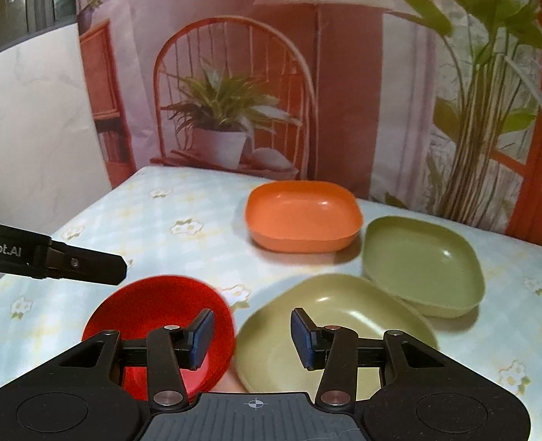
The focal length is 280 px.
The spot at pixel (478, 321) — depth? Give it in inches. A rough figure will do. 9 in
From the spot at pixel (478, 321), how far is the spot at pixel (378, 187)? Give it in inches. A rough figure will do. 13 in
am i right that the spot at pixel (78, 201) is further from camera than the spot at pixel (428, 62) yes
How far off is the spot at pixel (432, 389) from the spot at pixel (78, 201)? Give it in inches. A rough figure will do. 47 in
Find which of the spot at pixel (432, 389) and the spot at pixel (209, 145) lies farther from the camera. the spot at pixel (209, 145)
Estimate, in the real 3D scene, the distance from the spot at pixel (428, 62) to the spot at pixel (324, 28). Give it in inches. A rough figure will do. 7 in
How far is the spot at pixel (378, 187) from me, looking through this camera? Give it in inches. A rough figure will do. 20 in
